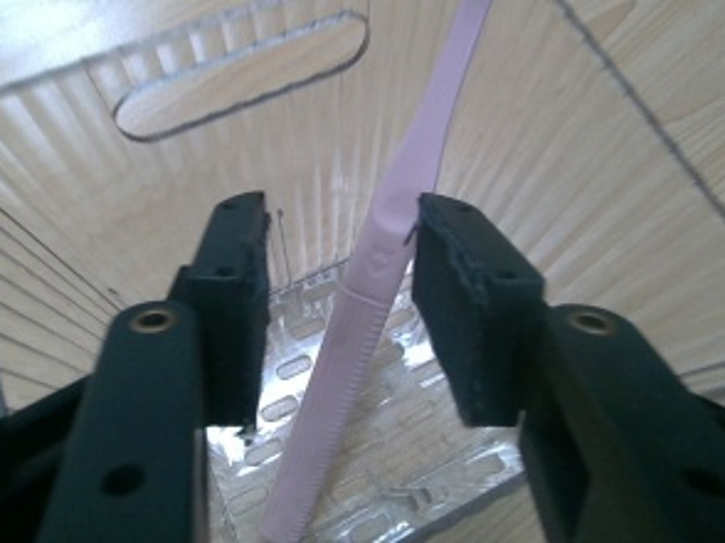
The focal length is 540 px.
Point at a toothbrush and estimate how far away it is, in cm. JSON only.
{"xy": [383, 252], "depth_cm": 10.4}
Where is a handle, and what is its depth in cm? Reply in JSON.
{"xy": [307, 55], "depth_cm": 24.5}
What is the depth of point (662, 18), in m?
0.250
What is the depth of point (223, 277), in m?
0.079
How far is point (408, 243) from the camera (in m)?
0.102
